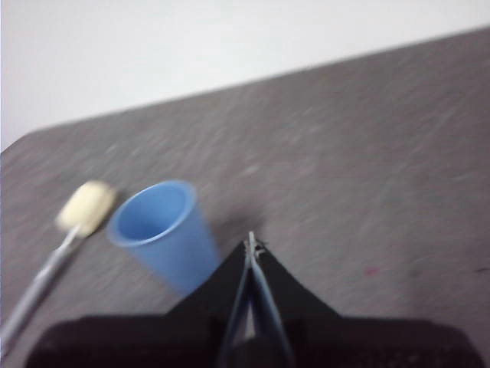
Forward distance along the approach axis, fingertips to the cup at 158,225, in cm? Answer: 21.3 centimeters
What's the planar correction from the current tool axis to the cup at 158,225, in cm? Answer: 9.8 centimeters left, 10.4 centimeters down
